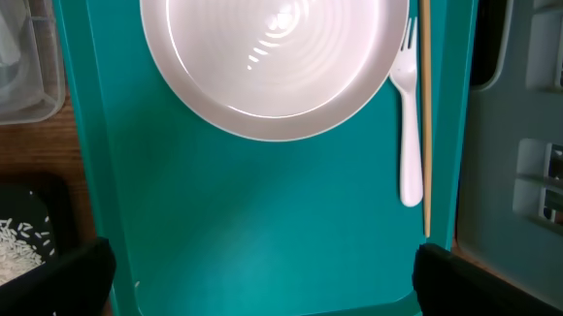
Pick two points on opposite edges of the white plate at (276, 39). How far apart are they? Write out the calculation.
Real size ≈ 17.7 cm
Edges: (151, 54), (396, 54)
Size in pixels = 396 - 151 = 245 px
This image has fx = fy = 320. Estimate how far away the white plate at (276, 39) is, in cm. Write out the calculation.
Distance = focal length * real size / size in pixels = 320 * 17.7 / 245 = 23.1 cm
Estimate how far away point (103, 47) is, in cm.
22.8
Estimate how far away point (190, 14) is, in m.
0.224
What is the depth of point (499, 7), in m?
0.227
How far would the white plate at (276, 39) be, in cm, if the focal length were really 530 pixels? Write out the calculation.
Distance = focal length * real size / size in pixels = 530 * 17.7 / 245 = 38.3 cm
